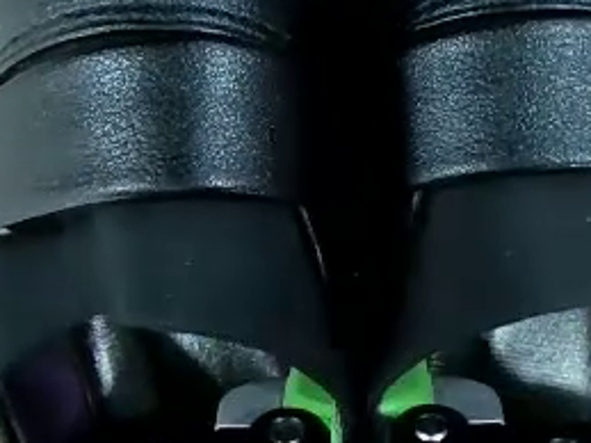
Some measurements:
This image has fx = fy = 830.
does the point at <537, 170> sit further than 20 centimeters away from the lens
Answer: no
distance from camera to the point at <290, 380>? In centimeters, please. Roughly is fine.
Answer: 12 centimeters
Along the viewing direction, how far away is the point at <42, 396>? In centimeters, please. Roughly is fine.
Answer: 12 centimeters
